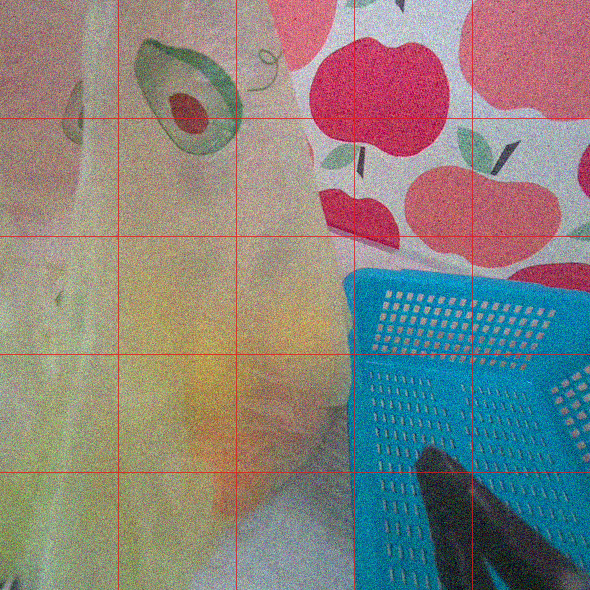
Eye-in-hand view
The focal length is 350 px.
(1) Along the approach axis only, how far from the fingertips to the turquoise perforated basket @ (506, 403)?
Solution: 0.219 m in the pointing direction.
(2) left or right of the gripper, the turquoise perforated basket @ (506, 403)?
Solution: From what I can see, right.
